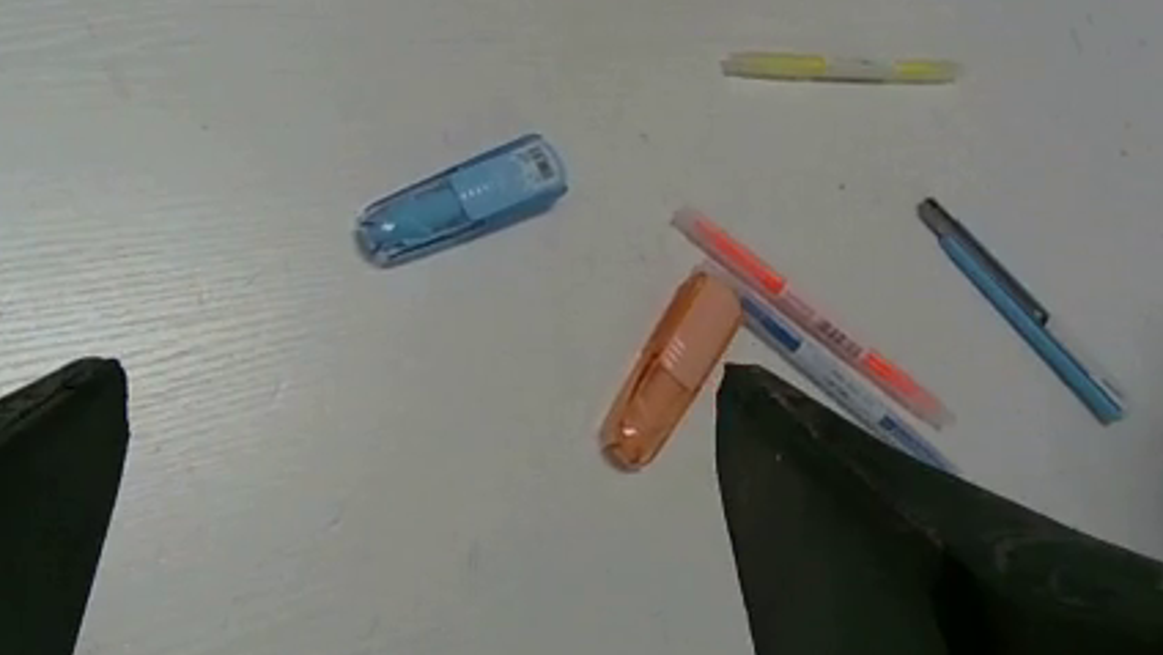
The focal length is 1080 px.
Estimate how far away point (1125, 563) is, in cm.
8.0
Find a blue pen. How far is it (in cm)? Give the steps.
Pixel: (1002, 297)
Opposite edges: (947, 233), (1118, 419)
Size in pixels = √((1118 − 947)² + (419 − 233)²) = 253 px
True size ≈ 12.3 cm
Distance = focal length × true size ÷ size in pixels = 1080 × 12.3 ÷ 253 = 52.5 cm
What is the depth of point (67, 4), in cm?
35.7
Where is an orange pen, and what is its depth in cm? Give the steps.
Pixel: (689, 338)
Opposite edges: (640, 356), (699, 391)
Size in pixels = √((699 − 640)² + (391 − 356)²) = 69 px
True size ≈ 2.6 cm
Distance = focal length × true size ÷ size in pixels = 1080 × 2.6 ÷ 69 = 40.7 cm
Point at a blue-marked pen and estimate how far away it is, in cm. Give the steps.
Pixel: (508, 184)
Opposite edges: (447, 171), (474, 237)
Size in pixels = √((474 − 447)² + (237 − 171)²) = 71 px
True size ≈ 2.5 cm
Distance = focal length × true size ÷ size in pixels = 1080 × 2.5 ÷ 71 = 38.0 cm
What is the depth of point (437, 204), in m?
0.380
